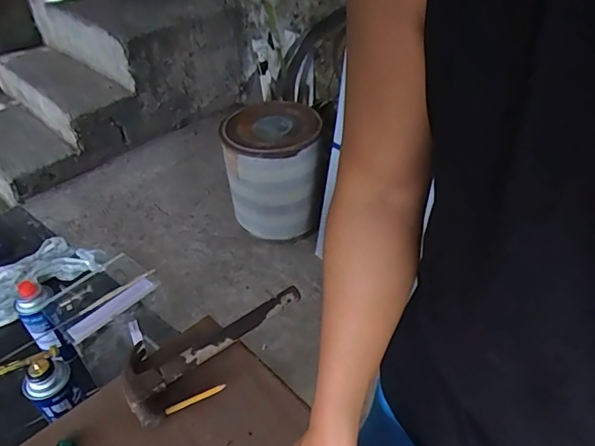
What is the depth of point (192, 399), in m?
0.644
